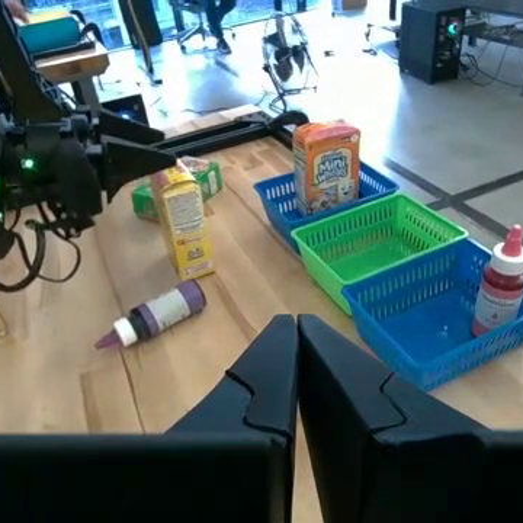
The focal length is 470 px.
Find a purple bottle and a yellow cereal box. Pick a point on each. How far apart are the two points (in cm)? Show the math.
Purple bottle: pixel (179, 304), depth ≈ 48.8 cm
Yellow cereal box: pixel (176, 188), depth ≈ 49.4 cm
Offset across the image ≈ 12.1 cm
Depth offset = 49.4 - 48.8 = 0.6 cm
Straight-line distance = √(offset across the image² + depth offset²) = √(12.1² + 0.6²) = 12.1 cm
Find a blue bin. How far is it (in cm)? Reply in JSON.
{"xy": [411, 302], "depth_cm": 47.9}
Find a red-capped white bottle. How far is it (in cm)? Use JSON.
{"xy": [501, 291], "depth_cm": 39.4}
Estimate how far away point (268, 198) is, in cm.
58.8
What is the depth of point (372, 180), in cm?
60.8
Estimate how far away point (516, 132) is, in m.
2.642
